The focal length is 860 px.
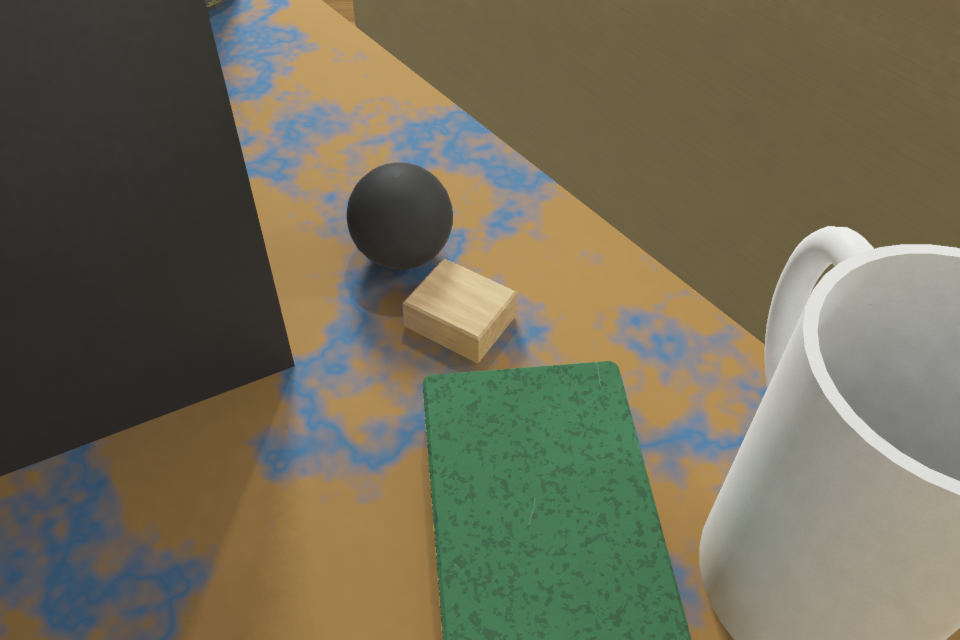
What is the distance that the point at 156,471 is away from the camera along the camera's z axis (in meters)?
0.273

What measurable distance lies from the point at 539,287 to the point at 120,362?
0.150 metres

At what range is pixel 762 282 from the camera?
656 mm

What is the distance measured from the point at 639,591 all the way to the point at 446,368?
0.356 ft

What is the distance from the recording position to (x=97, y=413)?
0.271m

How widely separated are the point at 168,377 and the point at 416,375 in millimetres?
81

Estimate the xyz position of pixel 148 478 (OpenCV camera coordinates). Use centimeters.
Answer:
(-10.5, 5.0, 27.1)

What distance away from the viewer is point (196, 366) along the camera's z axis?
0.277 meters

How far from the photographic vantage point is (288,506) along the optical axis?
0.870 feet

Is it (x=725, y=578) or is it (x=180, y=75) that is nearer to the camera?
(x=180, y=75)

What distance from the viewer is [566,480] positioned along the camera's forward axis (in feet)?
0.800

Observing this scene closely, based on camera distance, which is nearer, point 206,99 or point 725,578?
point 206,99

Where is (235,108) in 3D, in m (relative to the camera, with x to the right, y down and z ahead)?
(-0.113, -0.098, 0.396)

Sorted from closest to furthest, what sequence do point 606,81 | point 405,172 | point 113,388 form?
point 113,388 < point 405,172 < point 606,81

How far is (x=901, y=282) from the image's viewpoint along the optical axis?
20.2cm

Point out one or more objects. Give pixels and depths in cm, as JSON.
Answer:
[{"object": "ball", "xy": [399, 215], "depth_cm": 30.2}, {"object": "mug", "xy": [824, 477], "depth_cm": 17.7}]

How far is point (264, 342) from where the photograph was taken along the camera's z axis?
28.5cm

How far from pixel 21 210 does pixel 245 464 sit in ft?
0.342
